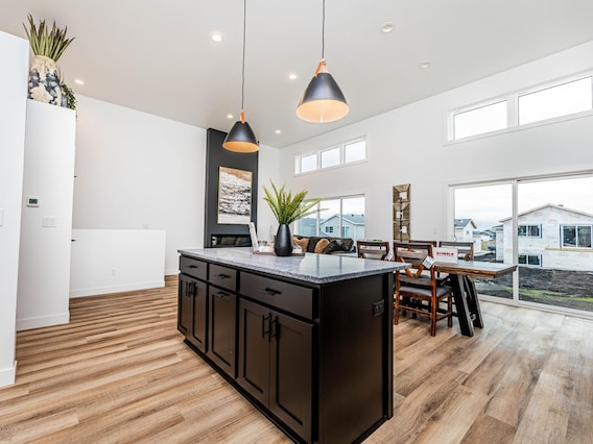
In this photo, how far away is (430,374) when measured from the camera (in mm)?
2200

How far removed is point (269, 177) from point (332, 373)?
739 centimetres

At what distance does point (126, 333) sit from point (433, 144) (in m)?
5.60

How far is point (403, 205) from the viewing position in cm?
558

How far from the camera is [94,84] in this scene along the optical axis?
4.72 metres

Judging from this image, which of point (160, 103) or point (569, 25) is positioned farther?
point (160, 103)

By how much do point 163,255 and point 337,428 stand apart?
4.58 m

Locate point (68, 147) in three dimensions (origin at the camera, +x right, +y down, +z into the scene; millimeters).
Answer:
(-2589, -843, 2997)

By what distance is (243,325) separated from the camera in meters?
1.76

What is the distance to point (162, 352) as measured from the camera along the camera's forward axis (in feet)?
7.93

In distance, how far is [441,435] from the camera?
1.55 m

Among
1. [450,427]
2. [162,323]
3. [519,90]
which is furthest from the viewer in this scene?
[519,90]

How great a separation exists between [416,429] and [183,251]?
7.09 ft

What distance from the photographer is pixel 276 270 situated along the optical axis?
4.84ft

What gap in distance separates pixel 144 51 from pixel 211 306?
3.88 m

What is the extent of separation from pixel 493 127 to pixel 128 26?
18.2 ft

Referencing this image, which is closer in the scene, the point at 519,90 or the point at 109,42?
the point at 109,42

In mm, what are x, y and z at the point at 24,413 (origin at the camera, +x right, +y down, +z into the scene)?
(-1627, 1145, 1568)

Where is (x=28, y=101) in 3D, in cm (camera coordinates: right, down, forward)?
(-284, -128, 279)

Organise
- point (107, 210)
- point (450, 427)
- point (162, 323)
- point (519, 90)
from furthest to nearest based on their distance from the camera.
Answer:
point (107, 210) → point (519, 90) → point (162, 323) → point (450, 427)

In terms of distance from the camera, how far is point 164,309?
373 cm

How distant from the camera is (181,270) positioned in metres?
2.66
